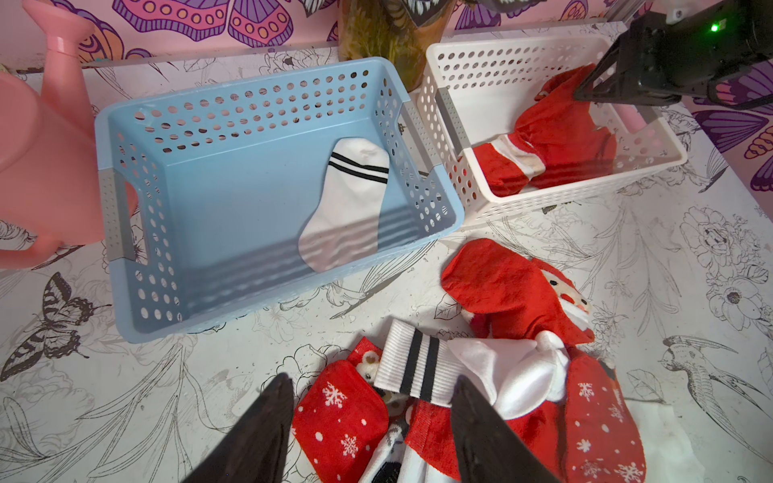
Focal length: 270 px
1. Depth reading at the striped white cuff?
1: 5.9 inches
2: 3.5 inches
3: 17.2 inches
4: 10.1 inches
4
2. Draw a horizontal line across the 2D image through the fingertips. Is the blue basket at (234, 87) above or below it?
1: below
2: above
2
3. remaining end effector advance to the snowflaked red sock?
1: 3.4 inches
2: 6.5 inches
1
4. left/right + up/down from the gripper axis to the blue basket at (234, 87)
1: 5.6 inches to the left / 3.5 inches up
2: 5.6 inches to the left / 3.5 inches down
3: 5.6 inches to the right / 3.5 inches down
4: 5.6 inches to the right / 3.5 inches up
1
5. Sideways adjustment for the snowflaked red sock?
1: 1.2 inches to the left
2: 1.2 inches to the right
1
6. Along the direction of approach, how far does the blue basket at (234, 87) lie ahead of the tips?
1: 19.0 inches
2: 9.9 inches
2
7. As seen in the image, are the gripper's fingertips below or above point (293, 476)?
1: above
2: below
1
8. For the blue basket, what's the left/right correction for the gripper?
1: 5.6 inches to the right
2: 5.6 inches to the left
2
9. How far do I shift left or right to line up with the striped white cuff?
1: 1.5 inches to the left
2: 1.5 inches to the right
2
